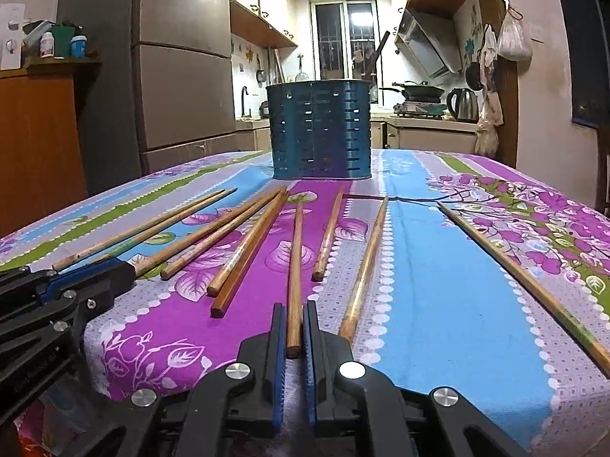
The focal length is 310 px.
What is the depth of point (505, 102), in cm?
108.2
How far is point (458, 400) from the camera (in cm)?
6.3
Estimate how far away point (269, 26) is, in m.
2.226
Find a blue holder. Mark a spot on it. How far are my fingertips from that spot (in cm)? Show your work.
Where the fingertips would meet: at (294, 315), depth ≈ 12.9 cm
Blue holder: at (321, 136), depth ≈ 40.8 cm
Forward = object depth - fingertip depth = 40.8 - 12.9 = 27.9 cm
Right of the fingertips ≈ 4.0 cm
Down from the fingertips ≈ -16.7 cm
Straight-line distance = sqrt(forward^2 + right^2 + down^2) = sqrt(27.9^2 + 4.0^2 + (-16.7)^2) = 32.8 cm
